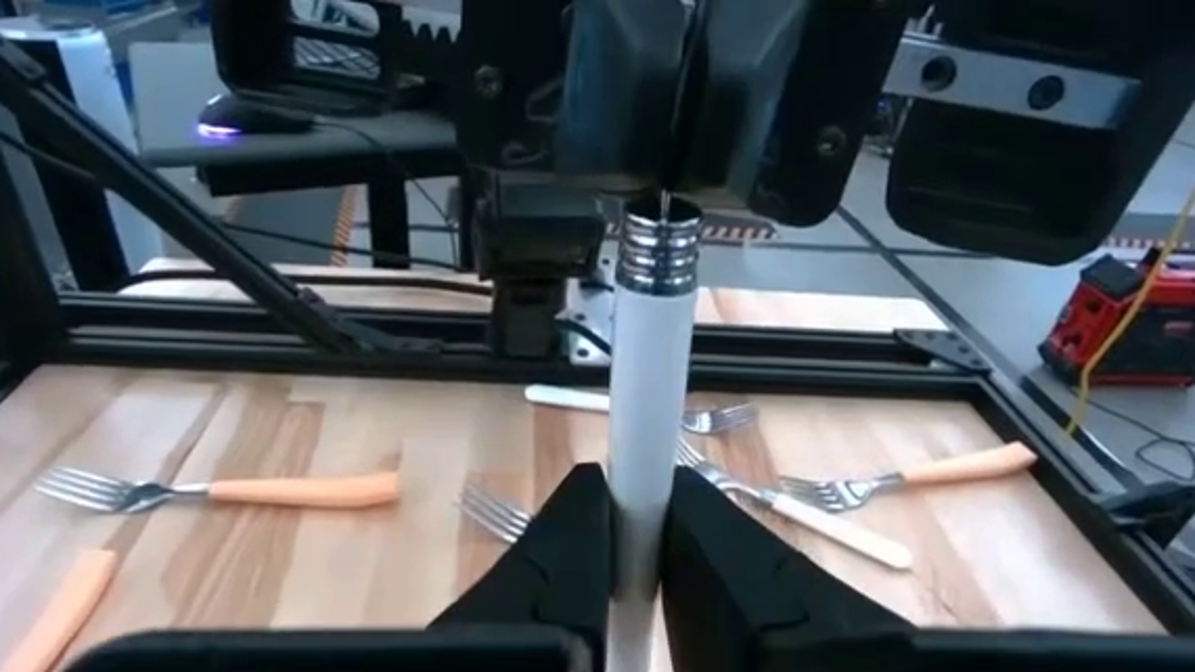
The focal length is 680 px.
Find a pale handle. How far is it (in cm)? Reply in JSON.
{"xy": [365, 490], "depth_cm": 40.5}
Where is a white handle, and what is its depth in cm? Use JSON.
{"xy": [821, 522], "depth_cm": 42.6}
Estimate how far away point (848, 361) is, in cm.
57.3
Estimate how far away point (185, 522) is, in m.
0.39
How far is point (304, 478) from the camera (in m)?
0.42
